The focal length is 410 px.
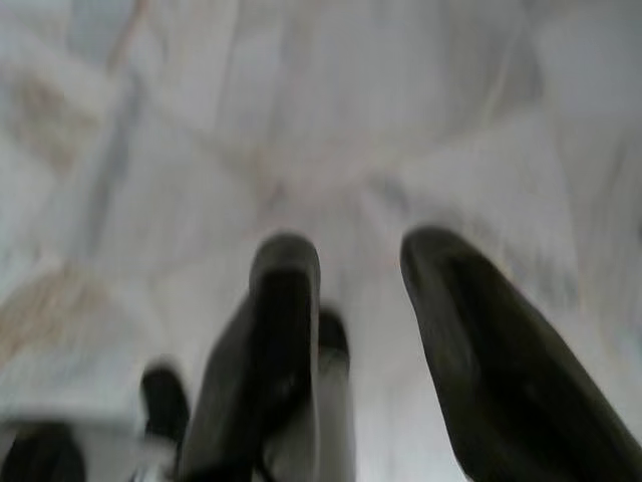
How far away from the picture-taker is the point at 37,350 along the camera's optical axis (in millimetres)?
687

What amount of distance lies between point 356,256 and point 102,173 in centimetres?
46.7

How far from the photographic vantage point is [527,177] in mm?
657

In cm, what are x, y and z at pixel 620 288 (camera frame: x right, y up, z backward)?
(46.5, -7.9, -63.0)

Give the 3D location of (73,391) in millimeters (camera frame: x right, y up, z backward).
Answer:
(-409, -255, -676)

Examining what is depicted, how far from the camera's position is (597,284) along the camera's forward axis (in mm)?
633

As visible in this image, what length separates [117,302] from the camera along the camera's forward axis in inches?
26.98

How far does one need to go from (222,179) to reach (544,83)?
0.58 meters

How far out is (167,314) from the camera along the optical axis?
678 mm

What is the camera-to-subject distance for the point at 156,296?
682 mm

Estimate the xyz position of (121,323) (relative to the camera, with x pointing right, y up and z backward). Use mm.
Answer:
(-332, -144, -681)

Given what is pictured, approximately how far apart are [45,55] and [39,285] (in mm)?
453

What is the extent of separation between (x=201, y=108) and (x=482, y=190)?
0.50 metres

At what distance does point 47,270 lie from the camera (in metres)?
0.70

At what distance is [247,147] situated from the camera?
0.70 metres

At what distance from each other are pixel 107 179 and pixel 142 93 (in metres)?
0.17

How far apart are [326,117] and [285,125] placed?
0.234ft

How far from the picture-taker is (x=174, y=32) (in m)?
0.75
